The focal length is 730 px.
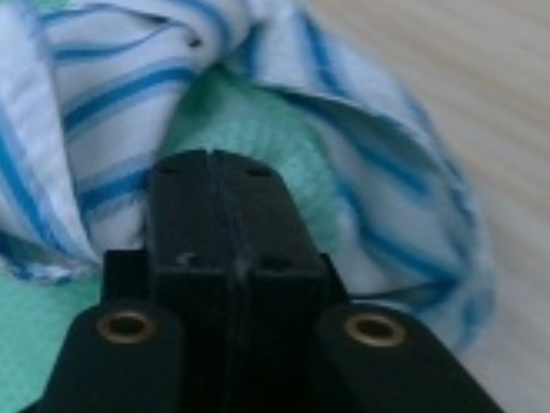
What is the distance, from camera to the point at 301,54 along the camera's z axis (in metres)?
0.11

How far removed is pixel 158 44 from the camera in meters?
0.10

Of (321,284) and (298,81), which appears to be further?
(298,81)

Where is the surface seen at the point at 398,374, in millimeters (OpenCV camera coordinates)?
(10, 15, 69)

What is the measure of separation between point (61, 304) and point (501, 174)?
0.293 ft

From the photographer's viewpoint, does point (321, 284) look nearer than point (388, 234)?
Yes

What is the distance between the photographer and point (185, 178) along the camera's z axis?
92 millimetres

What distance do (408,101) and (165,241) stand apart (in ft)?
0.16

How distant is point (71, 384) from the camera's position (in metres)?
0.06

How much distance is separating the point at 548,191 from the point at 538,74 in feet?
0.09

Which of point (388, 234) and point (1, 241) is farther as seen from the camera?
point (388, 234)

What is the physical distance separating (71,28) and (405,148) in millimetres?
52

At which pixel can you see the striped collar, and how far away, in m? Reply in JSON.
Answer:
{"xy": [98, 91], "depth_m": 0.097}

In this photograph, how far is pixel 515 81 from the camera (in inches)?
6.13

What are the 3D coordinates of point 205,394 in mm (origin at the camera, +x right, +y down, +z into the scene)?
(-7, 19, 76)

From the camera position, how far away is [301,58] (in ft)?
0.37

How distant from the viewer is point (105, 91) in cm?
9.6

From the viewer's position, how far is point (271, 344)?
0.08m
